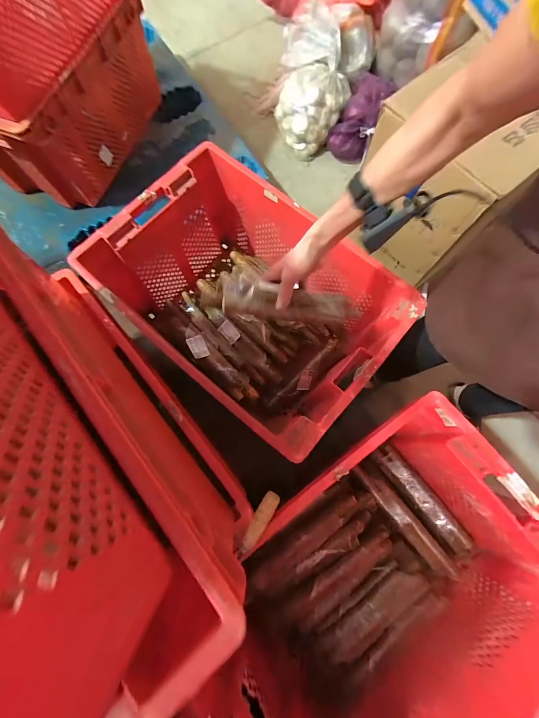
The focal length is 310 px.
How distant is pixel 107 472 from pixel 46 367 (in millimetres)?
110

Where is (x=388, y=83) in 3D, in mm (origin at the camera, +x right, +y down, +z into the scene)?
(443, -1030, 1146)

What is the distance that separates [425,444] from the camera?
62.8 cm

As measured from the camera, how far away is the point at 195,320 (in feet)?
2.671

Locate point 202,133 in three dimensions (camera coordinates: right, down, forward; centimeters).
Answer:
(-24.0, -81.0, 110.1)

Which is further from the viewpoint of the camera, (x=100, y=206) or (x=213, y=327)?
(x=100, y=206)

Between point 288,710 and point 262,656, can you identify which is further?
point 262,656

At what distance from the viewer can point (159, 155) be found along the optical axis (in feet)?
3.693

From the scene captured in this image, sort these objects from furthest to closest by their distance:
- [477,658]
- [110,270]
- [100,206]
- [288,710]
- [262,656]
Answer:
[100,206] > [110,270] > [262,656] > [288,710] > [477,658]

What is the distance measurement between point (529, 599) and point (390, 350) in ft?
1.742

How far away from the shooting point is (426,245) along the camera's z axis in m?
0.873

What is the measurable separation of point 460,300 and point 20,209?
52.45 inches

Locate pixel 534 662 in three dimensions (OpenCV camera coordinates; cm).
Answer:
(42.2, 48.4, 49.0)

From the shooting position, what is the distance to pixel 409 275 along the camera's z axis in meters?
1.010

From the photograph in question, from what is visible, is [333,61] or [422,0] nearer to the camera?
[422,0]

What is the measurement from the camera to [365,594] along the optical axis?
0.657m

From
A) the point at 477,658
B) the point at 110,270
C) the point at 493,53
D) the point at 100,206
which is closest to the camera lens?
the point at 493,53

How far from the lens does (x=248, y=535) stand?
1.588 feet

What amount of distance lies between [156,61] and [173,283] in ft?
3.407

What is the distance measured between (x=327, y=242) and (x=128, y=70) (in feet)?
3.559

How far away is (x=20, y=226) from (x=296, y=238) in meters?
0.972

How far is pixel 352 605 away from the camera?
65.8 centimetres

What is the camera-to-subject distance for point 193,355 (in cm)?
74.6
